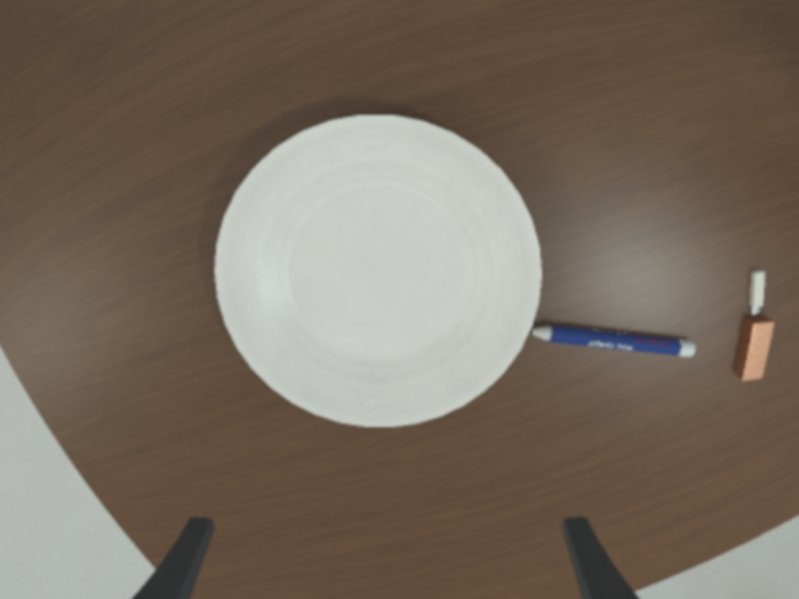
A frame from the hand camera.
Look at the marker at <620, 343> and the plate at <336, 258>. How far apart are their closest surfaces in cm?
1.8
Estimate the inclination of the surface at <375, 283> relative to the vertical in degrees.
90
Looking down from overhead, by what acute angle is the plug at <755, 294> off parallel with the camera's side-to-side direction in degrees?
79
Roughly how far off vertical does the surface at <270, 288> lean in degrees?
68
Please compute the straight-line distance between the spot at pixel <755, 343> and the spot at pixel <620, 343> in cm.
13.0
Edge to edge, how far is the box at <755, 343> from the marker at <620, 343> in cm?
5.5
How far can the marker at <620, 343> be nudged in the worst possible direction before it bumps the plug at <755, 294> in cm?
6.1
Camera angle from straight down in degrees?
21
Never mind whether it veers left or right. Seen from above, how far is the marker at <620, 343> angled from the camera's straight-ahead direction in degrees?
84
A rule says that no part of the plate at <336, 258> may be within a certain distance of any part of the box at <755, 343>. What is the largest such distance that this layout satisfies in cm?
19.7
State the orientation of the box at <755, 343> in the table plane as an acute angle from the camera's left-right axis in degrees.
86
